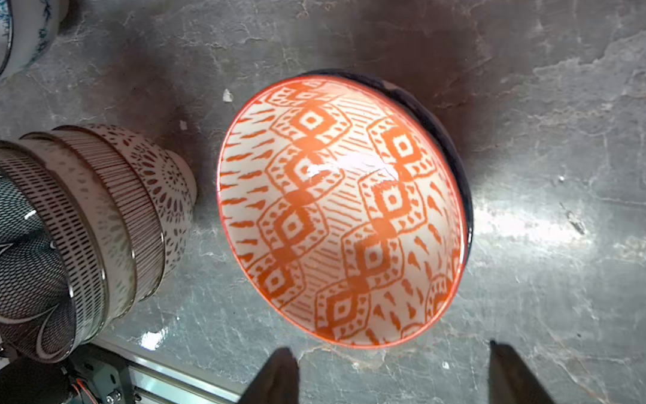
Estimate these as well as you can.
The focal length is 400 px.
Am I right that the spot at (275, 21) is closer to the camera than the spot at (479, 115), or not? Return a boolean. false
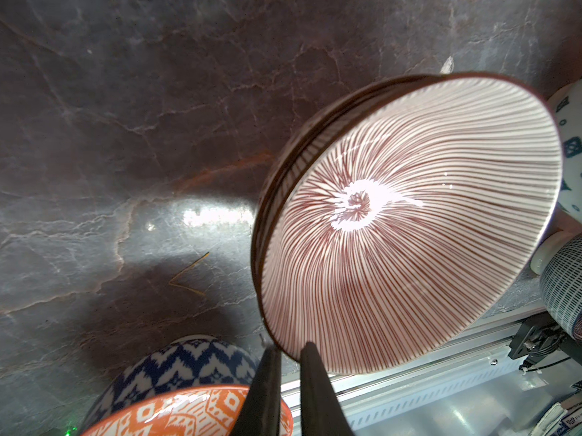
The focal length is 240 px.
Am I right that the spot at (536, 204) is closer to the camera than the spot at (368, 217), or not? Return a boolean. true
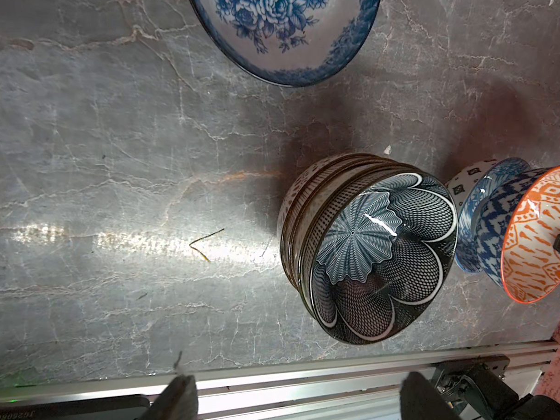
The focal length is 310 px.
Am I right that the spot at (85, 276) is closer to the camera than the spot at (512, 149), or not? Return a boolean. true
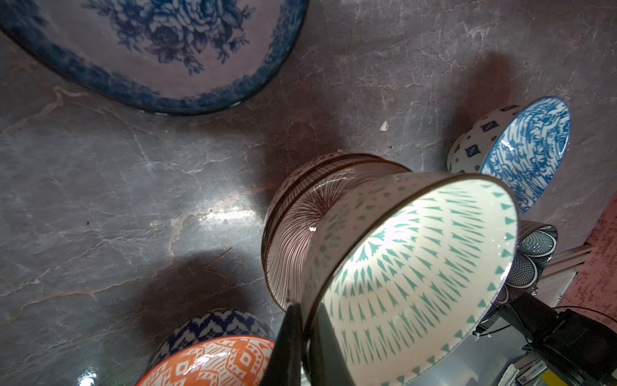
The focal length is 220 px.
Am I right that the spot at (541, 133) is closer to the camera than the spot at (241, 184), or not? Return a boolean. false
